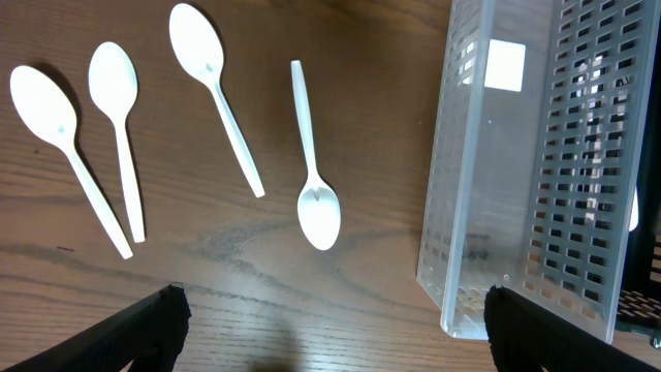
Can you tell how far the white spoon @ (x=320, y=215) is from the camera, in cm? -> Looks like 30.1 cm.
Is the gripper's aim off the white spoon @ (x=320, y=215) by no more than 3 cm? -> Nope.
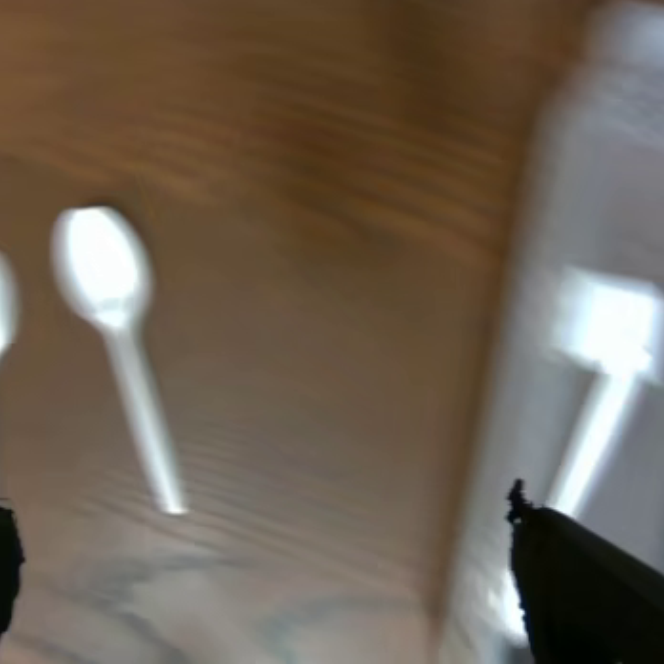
Can you tell how far the white spoon @ (x=100, y=266) is from the camera, in cm? -> Looks like 33.4 cm.
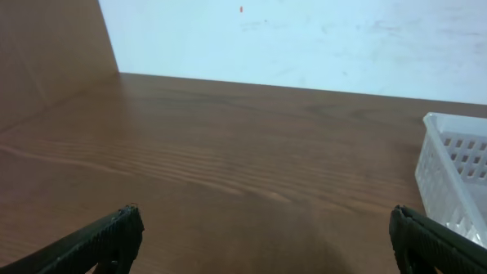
Can you tell how far the white basket @ (x=469, y=170) is from the camera, in cm? -> Looks like 34.7 cm.
